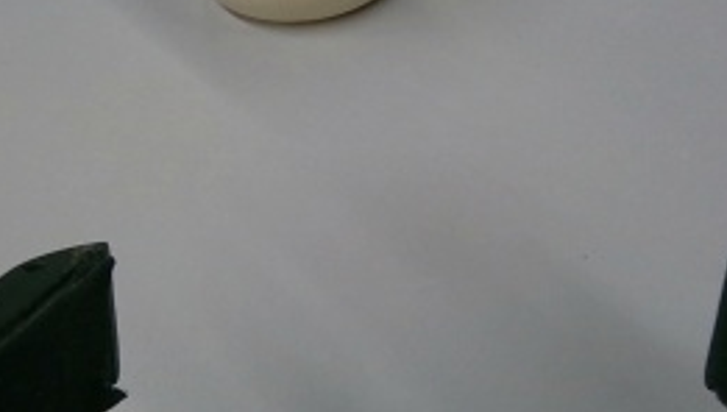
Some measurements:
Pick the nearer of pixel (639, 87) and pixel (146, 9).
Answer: pixel (639, 87)
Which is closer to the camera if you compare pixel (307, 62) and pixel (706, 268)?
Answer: pixel (706, 268)
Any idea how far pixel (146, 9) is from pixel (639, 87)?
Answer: 22.5 cm
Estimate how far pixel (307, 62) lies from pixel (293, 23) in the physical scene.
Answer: 3.0 cm
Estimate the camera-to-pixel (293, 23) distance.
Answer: 27.5 cm
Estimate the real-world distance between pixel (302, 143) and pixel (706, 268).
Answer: 13.8 cm
